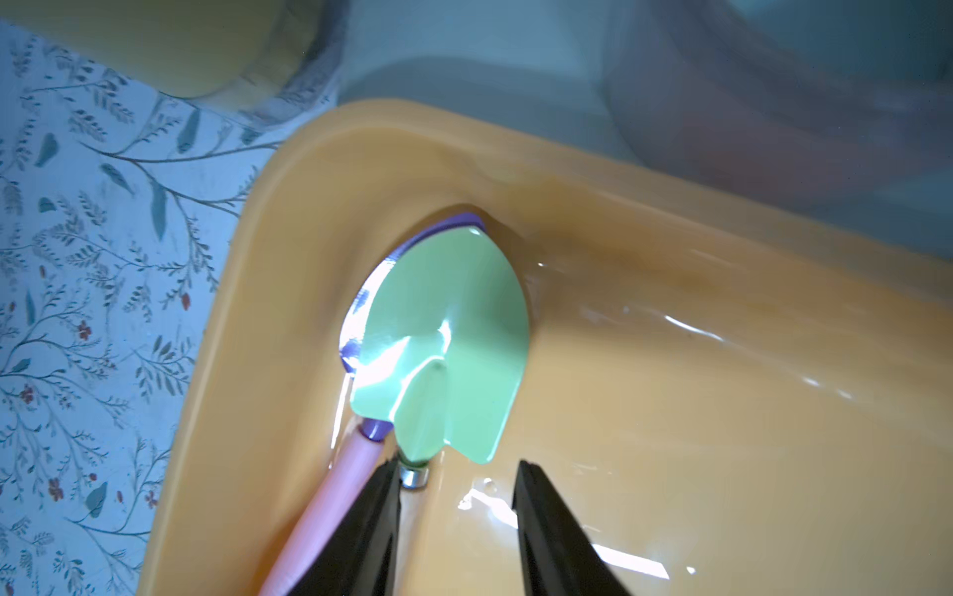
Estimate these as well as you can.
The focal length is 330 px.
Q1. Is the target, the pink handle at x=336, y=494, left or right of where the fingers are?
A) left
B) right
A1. A)

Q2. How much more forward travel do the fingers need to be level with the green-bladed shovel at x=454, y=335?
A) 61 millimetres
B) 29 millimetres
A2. A)

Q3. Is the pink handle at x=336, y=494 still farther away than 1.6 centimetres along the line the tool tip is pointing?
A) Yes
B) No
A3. A)

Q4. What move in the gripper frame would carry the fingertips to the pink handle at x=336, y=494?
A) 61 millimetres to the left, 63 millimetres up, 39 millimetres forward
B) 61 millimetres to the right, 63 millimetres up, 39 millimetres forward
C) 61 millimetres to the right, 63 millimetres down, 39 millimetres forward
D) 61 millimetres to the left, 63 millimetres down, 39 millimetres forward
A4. D)

